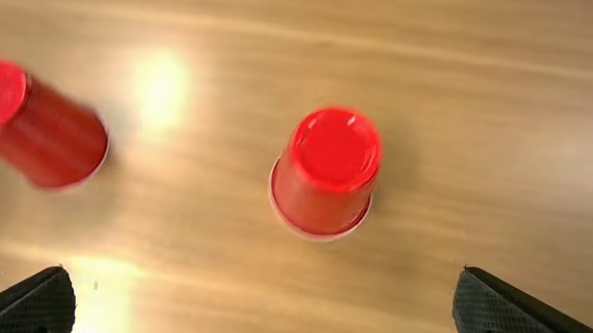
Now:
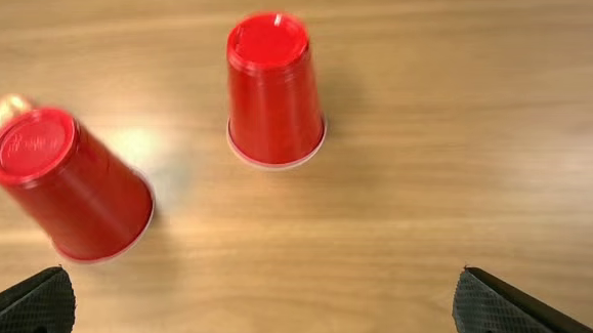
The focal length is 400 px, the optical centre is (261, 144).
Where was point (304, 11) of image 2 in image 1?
[375, 40]
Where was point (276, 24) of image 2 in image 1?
[349, 123]
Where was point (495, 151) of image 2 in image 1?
[540, 266]
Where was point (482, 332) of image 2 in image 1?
on the gripper
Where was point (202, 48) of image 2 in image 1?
[255, 67]
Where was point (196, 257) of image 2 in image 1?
[219, 317]
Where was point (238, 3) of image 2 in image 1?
[302, 12]
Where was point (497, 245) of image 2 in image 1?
out of view
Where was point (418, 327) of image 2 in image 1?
out of view
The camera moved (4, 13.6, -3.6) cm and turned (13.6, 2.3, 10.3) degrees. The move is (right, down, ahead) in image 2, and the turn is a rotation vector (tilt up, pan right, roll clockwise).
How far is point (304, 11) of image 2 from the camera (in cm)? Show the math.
Same point in image 1: (375, 40)
Lens distortion: small
Corrected for the turn = (375, 40) rotated by (-13.6, -2.3, -10.3) degrees = (343, 121)
Shift in y = 121 − 11 = 110 px
Pixels from centre = 121 − 144 = -23 px
Depth = (focal length × move down − pixels from centre × move ahead) / shift = (400 × 13.6 − (-23) × (-3.6)) / 110 = (5440 − 82.8) / 110 = 5357.2 / 110 = 48.7 cm
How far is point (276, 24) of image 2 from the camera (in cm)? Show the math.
Same point in image 1: (349, 123)
Lens distortion: small
Corrected for the turn = (349, 123) rotated by (-13.6, -2.3, -10.3) degrees = (337, 204)
Shift in y = 204 − 24 = 180 px
Pixels from centre = 204 − 144 = 60 px
Depth = (focal length × move down − pixels from centre × move ahead) / shift = (400 × 13.6 − 60 × (-3.6)) / 180 = (5440 − (-216)) / 180 = 5656 / 180 = 31.4 cm
